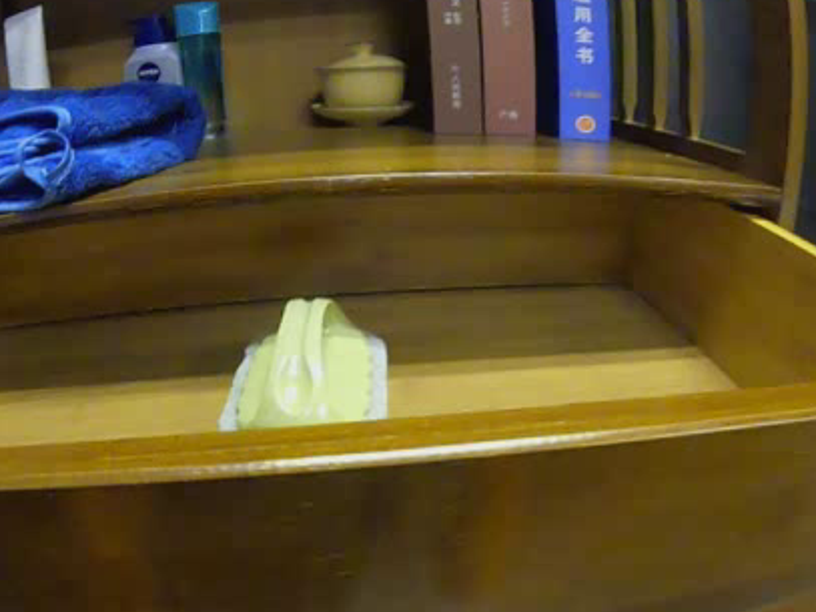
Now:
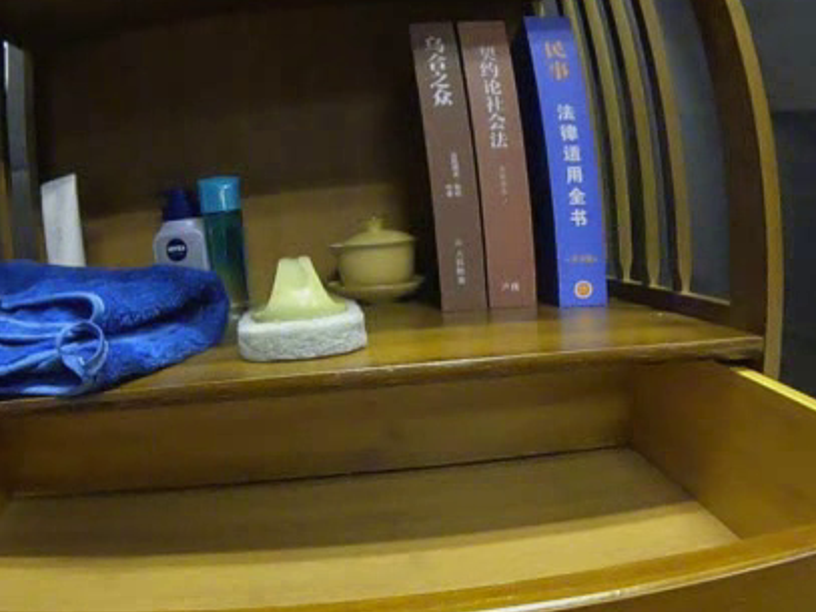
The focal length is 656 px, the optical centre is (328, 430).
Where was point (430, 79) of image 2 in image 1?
out of view
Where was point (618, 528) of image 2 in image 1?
[615, 370]
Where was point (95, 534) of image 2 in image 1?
[59, 368]
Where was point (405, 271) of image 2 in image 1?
[395, 95]
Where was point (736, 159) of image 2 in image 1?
[760, 15]
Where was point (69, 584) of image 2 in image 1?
[31, 421]
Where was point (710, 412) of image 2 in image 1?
[718, 257]
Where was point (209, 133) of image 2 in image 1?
out of view
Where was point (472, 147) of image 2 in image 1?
out of view
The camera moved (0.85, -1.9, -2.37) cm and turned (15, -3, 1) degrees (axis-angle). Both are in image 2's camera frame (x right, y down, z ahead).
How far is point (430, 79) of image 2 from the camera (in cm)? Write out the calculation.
In image 1: out of view, so can't triangulate
Depth ≈ 42.6 cm
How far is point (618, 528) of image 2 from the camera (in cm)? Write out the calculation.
In image 1: (615, 370)
Lens distortion: too large to triangulate
Depth ≈ 35.2 cm
